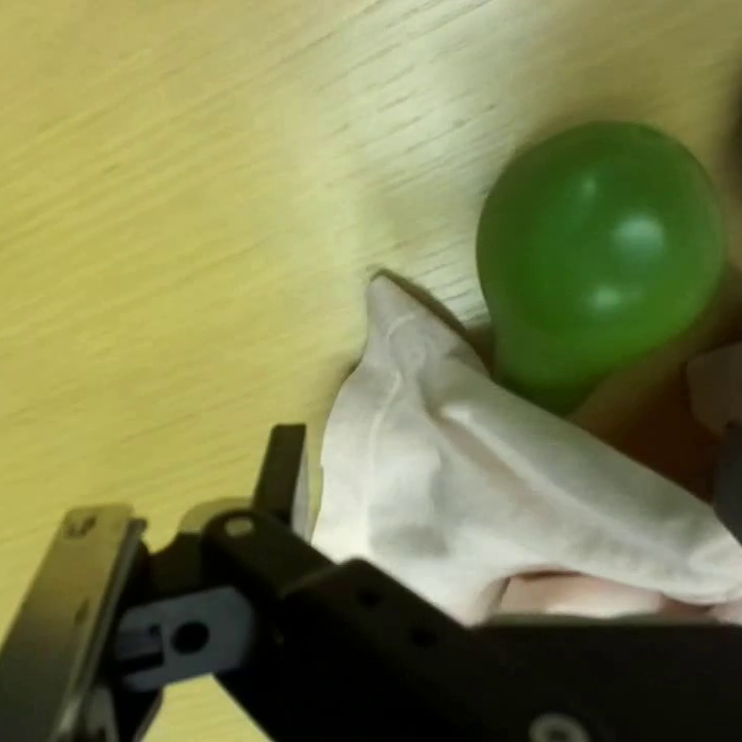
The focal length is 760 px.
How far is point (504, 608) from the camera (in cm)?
25.2
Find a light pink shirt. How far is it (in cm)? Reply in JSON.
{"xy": [445, 464], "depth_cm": 24.8}
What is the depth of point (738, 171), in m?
0.235
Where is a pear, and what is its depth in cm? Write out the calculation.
Pixel: (601, 248)
Edge pixels: (517, 156), (655, 350)
Apparent size = √((655 - 517)² + (350 - 156)²) = 238 px
Actual size ≈ 6.5 cm
Distance from the camera = focal length × actual size / apparent size = 760 × 6.5 / 238 = 20.8 cm
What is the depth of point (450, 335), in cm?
25.7
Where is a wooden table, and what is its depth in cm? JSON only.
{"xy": [34, 259], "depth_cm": 28.6}
